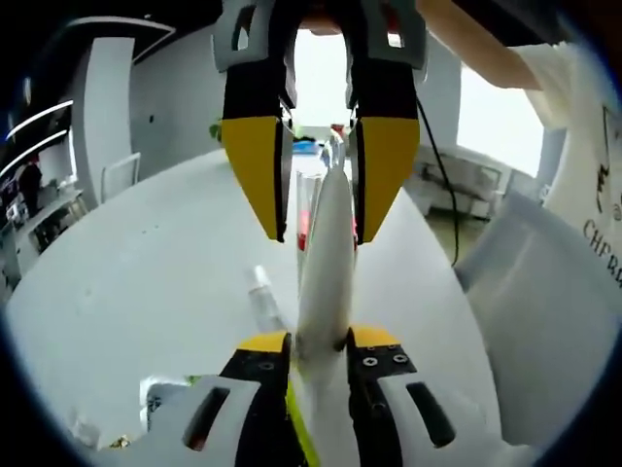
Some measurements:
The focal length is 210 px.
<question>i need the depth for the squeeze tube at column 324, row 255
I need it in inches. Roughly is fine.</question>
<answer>3 inches</answer>
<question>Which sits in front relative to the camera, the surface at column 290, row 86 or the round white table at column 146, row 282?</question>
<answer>the surface at column 290, row 86</answer>
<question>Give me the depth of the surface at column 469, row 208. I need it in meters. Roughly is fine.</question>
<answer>1.84 meters</answer>
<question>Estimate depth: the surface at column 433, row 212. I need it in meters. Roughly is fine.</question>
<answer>2.22 meters</answer>
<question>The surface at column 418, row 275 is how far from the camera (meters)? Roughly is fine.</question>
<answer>0.27 meters</answer>
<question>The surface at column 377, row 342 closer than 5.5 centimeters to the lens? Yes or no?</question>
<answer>no</answer>
